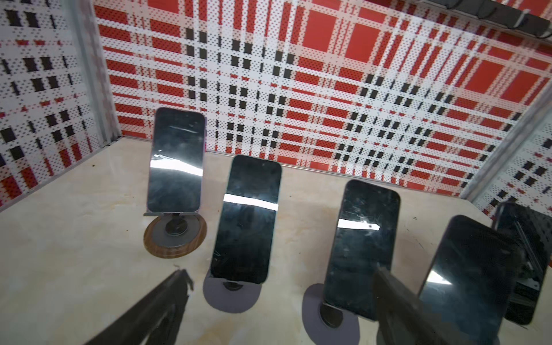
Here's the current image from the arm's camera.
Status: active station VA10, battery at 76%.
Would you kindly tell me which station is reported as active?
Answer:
The active station is VA10.
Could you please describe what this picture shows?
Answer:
Several dark-screened phones are propped on round-based stands on a pale surface, with perforated panels patterned in red, white and black behind them and dark gripper fingers at the bottom edge.
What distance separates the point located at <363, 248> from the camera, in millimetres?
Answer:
240
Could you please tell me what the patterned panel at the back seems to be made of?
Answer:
Perforated metal or plastic, it seems.
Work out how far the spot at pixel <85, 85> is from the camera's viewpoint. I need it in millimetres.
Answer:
474
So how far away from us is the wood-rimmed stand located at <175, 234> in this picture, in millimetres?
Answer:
314
